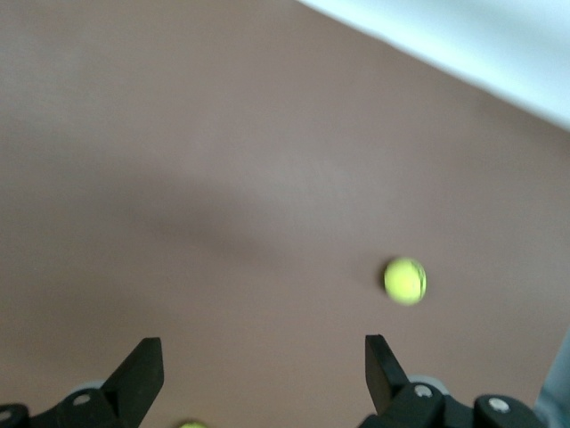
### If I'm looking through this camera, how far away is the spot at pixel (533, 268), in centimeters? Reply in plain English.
Looking through the camera, the spot at pixel (533, 268) is about 61.5 cm away.

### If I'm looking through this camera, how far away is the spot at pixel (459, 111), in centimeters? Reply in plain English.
Looking through the camera, the spot at pixel (459, 111) is about 58.0 cm away.

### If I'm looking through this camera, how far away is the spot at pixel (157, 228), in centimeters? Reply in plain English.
Looking through the camera, the spot at pixel (157, 228) is about 55.9 cm away.

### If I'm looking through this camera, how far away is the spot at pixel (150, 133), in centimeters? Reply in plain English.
Looking through the camera, the spot at pixel (150, 133) is about 54.5 cm away.

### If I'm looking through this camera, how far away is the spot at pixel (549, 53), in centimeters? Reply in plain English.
Looking through the camera, the spot at pixel (549, 53) is about 50.1 cm away.

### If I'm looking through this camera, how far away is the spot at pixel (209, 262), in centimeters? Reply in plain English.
Looking through the camera, the spot at pixel (209, 262) is about 57.0 cm away.

